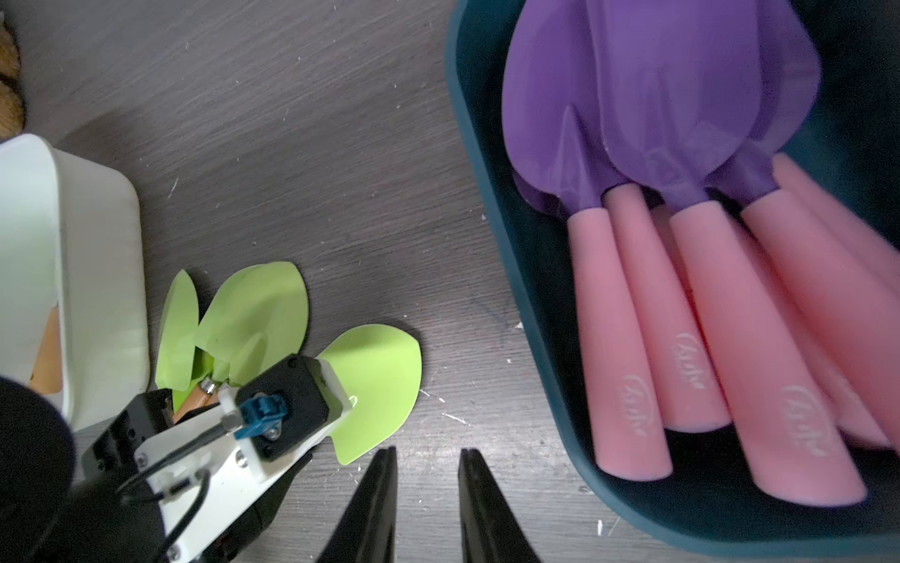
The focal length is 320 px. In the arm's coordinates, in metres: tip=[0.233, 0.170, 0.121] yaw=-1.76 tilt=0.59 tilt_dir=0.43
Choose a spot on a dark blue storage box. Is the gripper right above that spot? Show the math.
Dark blue storage box: pixel (704, 511)
Spot straight below the gripper: (500, 372)
Error right in the image ≈ 0.088 m
Error up in the image ≈ -0.032 m
Image right, in the arm's axes = (cos(yaw), sin(yaw)) = (cos(-1.76), sin(-1.76)) = (-0.188, -0.982)
Image up, in the arm's axes = (-sin(yaw), cos(yaw)) = (0.982, -0.188)
Move = error right × image right + error up × image up = 0.088 × (-0.188, -0.982) + (-0.032) × (0.982, -0.188) = (-0.048, -0.080) m
Goal = tip + move = (0.233, 0.170) + (-0.048, -0.080) = (0.185, 0.090) m
Distance to move = √((-0.048)² + (-0.080)²) = 0.093 m
Lined up (within 0.02 m)? 0.093 ≥ 0.02, so no
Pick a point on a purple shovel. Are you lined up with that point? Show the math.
Purple shovel: pixel (676, 53)
Spot straight below the gripper: (500, 372)
Error right in the image ≈ 0.081 m
Error up in the image ≈ 0.142 m
Image right, in the arm's axes = (cos(yaw), sin(yaw)) = (cos(-1.76), sin(-1.76)) = (-0.188, -0.982)
Image up, in the arm's axes = (-sin(yaw), cos(yaw)) = (0.982, -0.188)
Move = error right × image right + error up × image up = 0.081 × (-0.188, -0.982) + 0.142 × (0.982, -0.188) = (0.124, -0.106) m
Goal = tip + move = (0.233, 0.170) + (0.124, -0.106) = (0.357, 0.064) m
Distance to move = √(0.124² + (-0.106)²) = 0.163 m
Lined up (within 0.02 m)? 0.163 ≥ 0.02, so no
